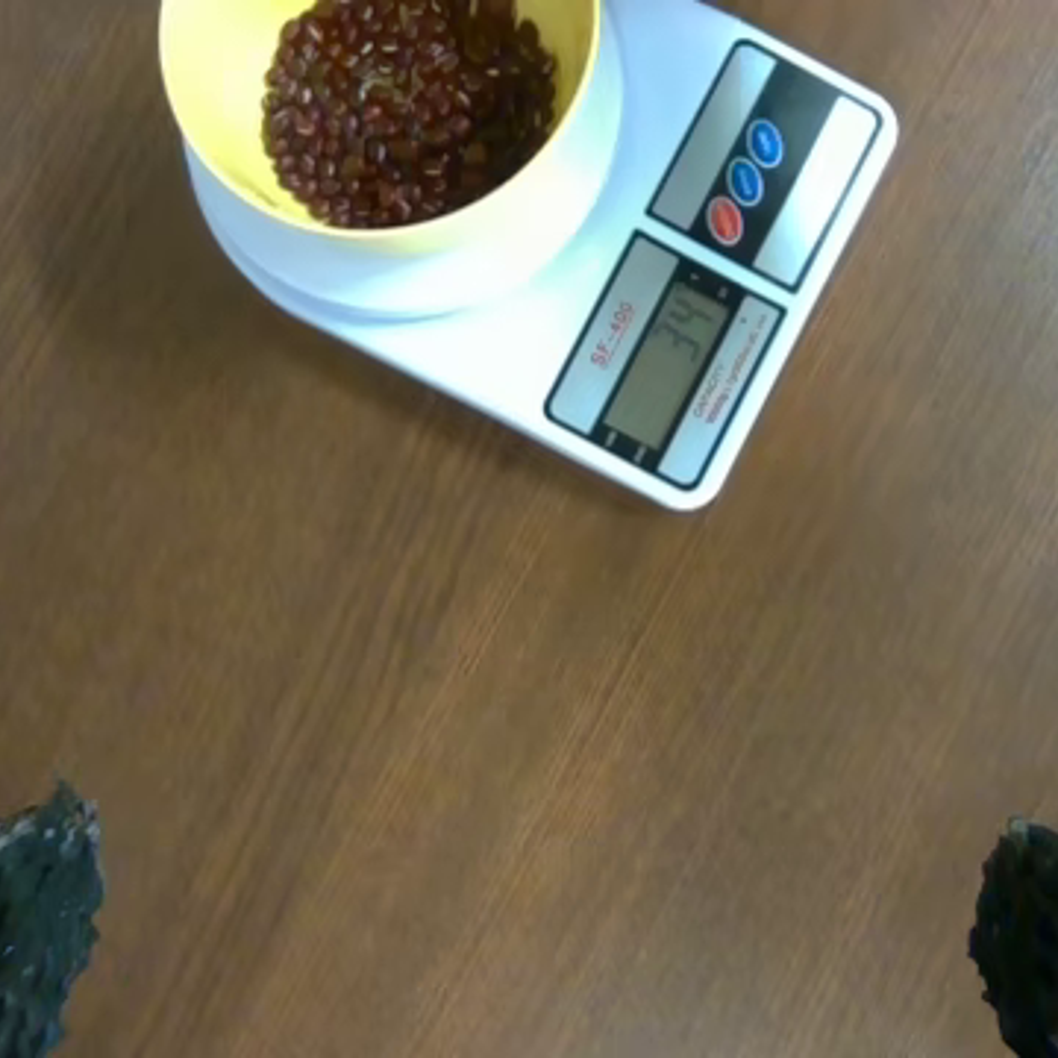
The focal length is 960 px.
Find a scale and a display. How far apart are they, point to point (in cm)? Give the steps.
Scale: pixel (606, 324), depth: about 30.6 cm
Display: pixel (680, 339), depth: about 30.7 cm
Difference in the image plane: about 2.4 cm
Depth difference = 30.7 - 30.6 = 0.1 cm
Total distance = sqrt(difference in the image plane^2 + depth difference^2) = sqrt(2.4^2 + 0.1^2) = 2.4 cm
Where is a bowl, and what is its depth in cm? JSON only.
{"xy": [230, 98], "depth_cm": 28.1}
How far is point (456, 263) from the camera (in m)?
0.29
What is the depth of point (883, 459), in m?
0.32
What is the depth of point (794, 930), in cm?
30.6
